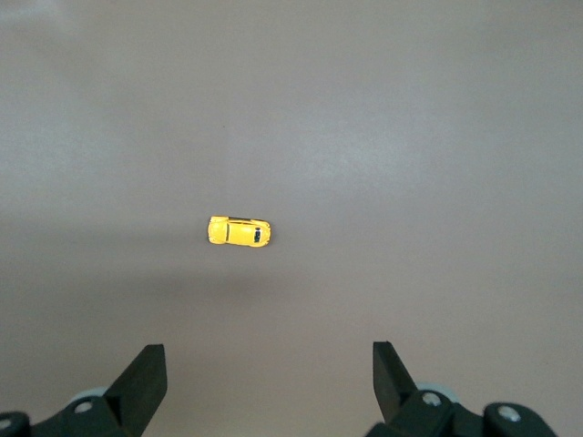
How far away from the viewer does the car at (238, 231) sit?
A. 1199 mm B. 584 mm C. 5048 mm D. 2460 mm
B

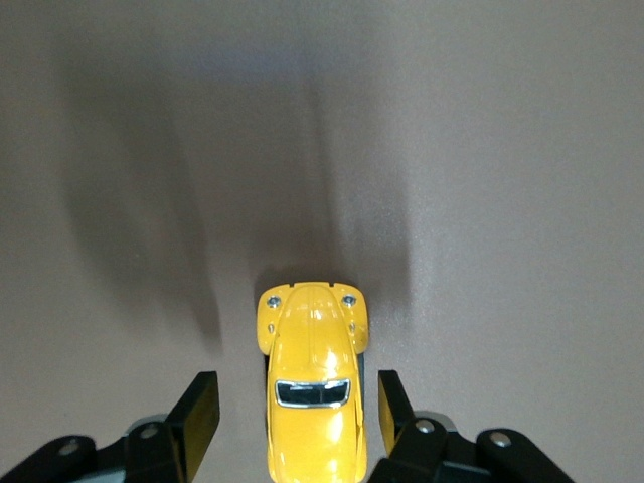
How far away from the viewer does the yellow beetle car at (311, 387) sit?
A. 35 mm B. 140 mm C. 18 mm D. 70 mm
B

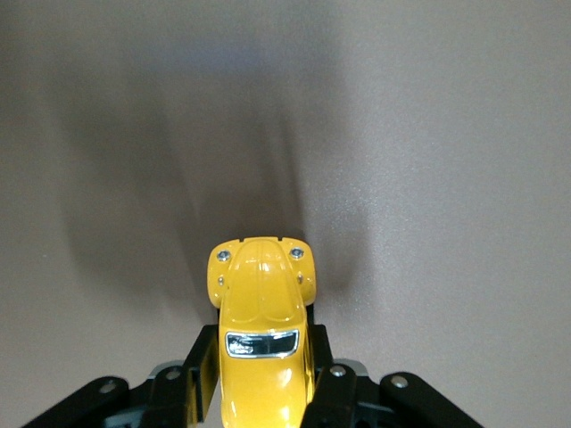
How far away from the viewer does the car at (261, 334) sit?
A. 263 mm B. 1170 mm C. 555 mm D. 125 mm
D

